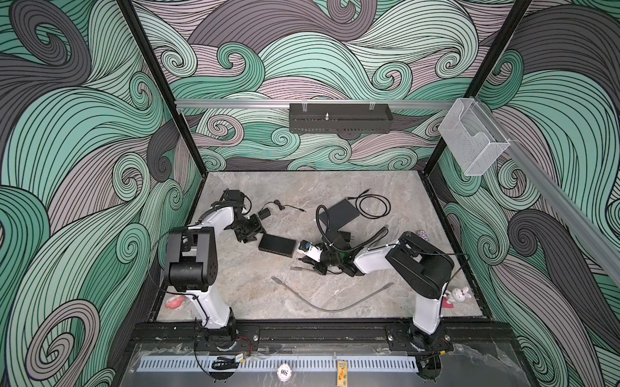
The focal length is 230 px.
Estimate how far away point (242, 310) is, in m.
0.808
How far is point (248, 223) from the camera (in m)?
0.840
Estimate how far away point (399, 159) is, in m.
1.248
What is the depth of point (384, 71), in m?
0.905
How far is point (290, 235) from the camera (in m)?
1.005
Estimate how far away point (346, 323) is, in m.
0.788
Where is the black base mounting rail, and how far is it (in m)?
(141, 333), 0.767 m
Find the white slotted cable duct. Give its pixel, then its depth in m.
(400, 362), 0.712 m
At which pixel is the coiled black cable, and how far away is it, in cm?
(359, 199), 113.2 cm
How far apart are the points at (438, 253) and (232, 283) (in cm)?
69.4
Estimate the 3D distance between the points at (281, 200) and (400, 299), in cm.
63.8
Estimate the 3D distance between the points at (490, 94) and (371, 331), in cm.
95.3
